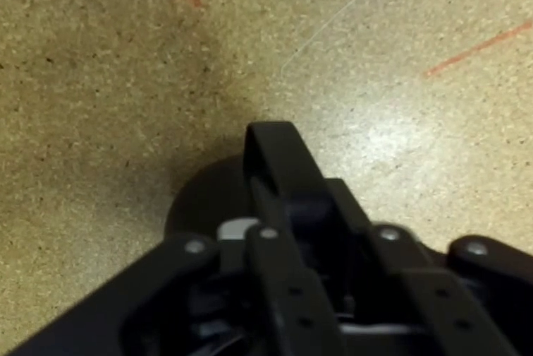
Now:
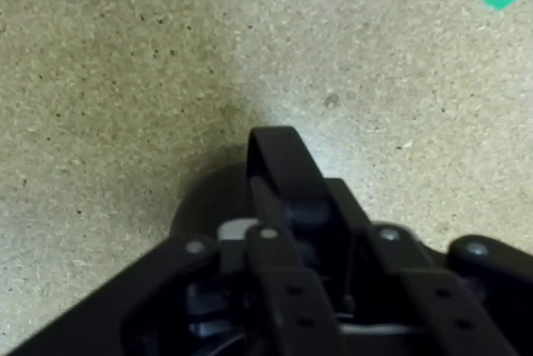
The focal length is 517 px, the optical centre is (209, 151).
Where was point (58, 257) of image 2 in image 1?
hidden
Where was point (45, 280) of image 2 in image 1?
hidden
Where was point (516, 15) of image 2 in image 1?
out of view
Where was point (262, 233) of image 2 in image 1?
on the gripper
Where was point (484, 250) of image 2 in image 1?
on the gripper
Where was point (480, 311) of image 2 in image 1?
on the gripper
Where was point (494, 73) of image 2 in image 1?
out of view
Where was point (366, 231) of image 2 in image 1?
on the gripper
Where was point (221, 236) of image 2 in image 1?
on the gripper
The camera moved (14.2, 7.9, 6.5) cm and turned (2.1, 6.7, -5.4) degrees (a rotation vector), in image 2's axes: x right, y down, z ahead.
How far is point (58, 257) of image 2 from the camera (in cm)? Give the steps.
Same point in image 1: hidden, so can't triangulate
Depth ~ 24.8 cm
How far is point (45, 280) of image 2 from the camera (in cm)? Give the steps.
Same point in image 1: hidden, so can't triangulate
Depth ~ 25.2 cm
